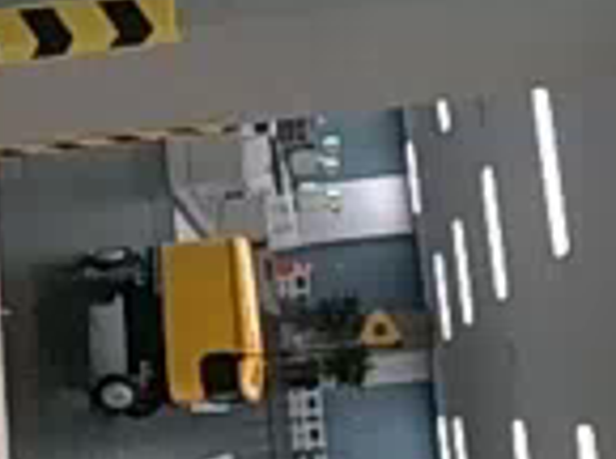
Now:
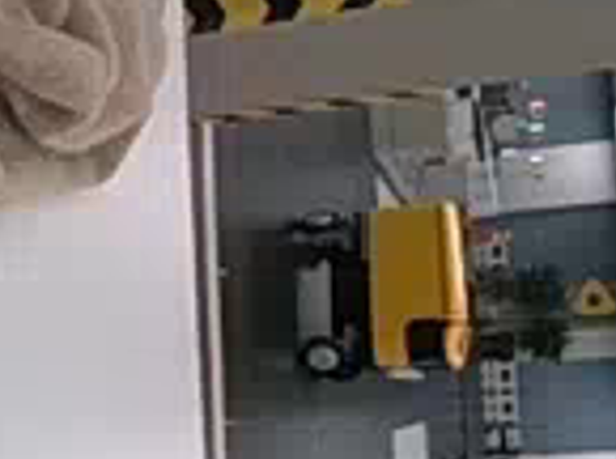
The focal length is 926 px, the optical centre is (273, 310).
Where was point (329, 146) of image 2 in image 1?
[122, 180]
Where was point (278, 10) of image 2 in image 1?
[48, 44]
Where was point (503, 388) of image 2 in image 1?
[309, 416]
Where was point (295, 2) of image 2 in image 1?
[65, 36]
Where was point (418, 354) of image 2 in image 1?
[214, 388]
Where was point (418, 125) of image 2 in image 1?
[214, 159]
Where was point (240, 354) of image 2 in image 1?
[27, 396]
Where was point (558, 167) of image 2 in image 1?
[354, 201]
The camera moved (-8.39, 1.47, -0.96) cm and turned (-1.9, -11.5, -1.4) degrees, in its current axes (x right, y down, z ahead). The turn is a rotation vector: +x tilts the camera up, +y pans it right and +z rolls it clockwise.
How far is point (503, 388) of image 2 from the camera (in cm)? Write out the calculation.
Match in image 1: (309, 416)
Lens distortion: small
Without the rotation = (309, 416) rotated by (1.9, 11.5, 1.4) degrees = (496, 391)
Shift in x = 496 − 503 = -7 px, too small to triangulate
Depth by eye ≈ 920.4 cm
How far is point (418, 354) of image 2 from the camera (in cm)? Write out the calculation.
Match in image 1: (214, 388)
Lens distortion: small
Without the rotation = (214, 388) rotated by (1.9, 11.5, 1.4) degrees = (399, 358)
Shift in x = 399 − 418 = -19 px
Pixels from centre = 399 − 273 = 126 px
Depth = (focal length × move right − pixels from centre × move ahead) ÷ shift = (926 × (-8.39) − 126 × (-0.96)) ÷ (-19) = (-7769.14 − (-120.96)) ÷ (-19) = -7648.18 ÷ (-19) = 402.5 cm
